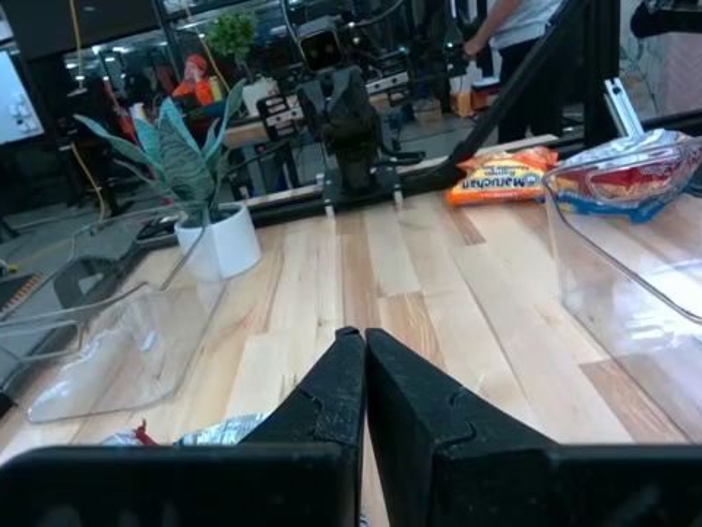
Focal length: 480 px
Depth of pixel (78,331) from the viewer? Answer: 0.368 m
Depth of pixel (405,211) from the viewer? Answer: 0.705 m
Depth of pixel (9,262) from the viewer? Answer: 3.573 m
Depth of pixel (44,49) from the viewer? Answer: 4.135 m
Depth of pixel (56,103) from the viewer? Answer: 4.066 m
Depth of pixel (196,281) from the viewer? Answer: 0.499 m
